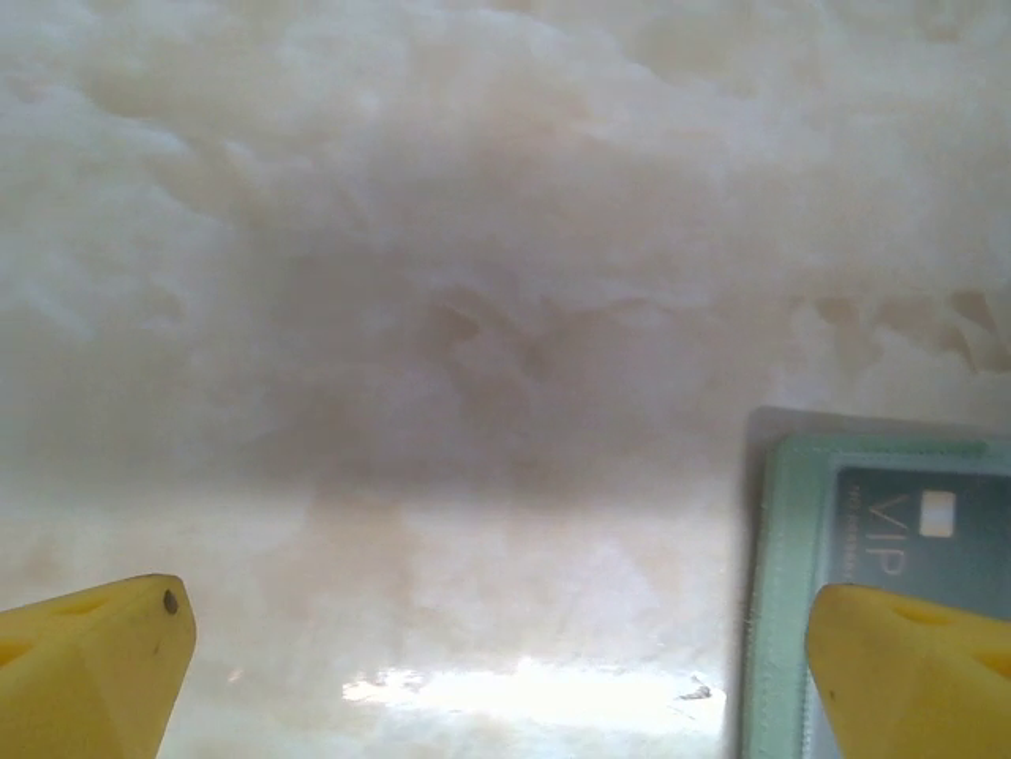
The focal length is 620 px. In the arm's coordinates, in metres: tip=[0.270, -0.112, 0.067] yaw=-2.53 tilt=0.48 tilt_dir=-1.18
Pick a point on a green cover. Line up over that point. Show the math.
Green cover: at (844, 509)
Going straight down, the gripper lands at: (472, 529)
Gap right in the image ≈ 0.089 m
Gap up in the image ≈ 0.005 m
Image right, in the arm's axes = (cos(yaw), sin(yaw)) = (cos(-2.53), sin(-2.53)) = (-0.819, -0.574)
Image up, in the arm's axes = (-sin(yaw), cos(yaw)) = (0.574, -0.819)
Move = gap right × image right + gap up × image up = 0.089 × (-0.819, -0.574) + 0.005 × (0.574, -0.819) = (-0.070, -0.055) m
Target = tip + move = (0.270, -0.112) + (-0.070, -0.055) = (0.200, -0.167) m
Distance to move = √((-0.070)² + (-0.055)²) = 0.089 m
Lined up to begin with (within 0.02 m)? 0.089 ≥ 0.02, so no
